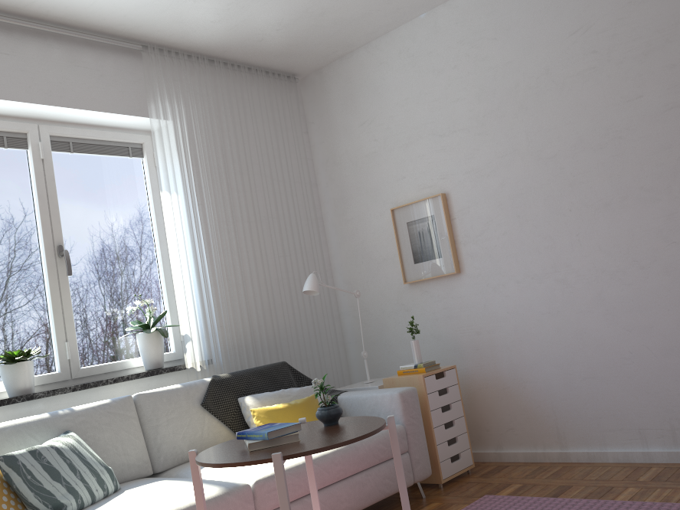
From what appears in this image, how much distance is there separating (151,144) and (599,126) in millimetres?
2745

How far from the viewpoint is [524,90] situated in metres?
3.98

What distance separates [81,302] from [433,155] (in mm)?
2338

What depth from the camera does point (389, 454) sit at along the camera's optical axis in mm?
3465

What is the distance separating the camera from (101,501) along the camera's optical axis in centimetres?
278

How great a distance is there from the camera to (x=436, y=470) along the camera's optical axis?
3.81 metres

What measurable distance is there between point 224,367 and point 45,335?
1.02 metres

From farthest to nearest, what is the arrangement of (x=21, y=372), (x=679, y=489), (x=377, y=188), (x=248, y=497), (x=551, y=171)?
(x=377, y=188)
(x=551, y=171)
(x=21, y=372)
(x=679, y=489)
(x=248, y=497)

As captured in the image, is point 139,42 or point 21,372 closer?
point 21,372

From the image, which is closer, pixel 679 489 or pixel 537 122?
pixel 679 489

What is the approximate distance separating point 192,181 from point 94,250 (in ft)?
2.32

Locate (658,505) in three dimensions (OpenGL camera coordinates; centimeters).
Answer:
(136, -107, -286)

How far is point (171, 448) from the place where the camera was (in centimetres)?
341

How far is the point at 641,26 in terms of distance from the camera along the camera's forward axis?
3510mm

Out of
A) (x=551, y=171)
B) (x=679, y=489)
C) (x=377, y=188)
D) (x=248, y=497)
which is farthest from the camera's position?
(x=377, y=188)

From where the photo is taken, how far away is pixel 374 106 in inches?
187

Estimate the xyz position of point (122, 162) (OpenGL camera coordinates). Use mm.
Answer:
(-1361, 577, -4287)

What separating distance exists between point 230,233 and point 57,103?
49.5 inches

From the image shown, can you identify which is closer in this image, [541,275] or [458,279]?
[541,275]

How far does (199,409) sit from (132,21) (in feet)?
7.26

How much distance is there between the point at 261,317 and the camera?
4.43 m

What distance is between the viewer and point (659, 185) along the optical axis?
11.4 feet

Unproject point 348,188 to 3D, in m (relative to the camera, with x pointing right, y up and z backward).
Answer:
(0.07, 0.48, -4.95)
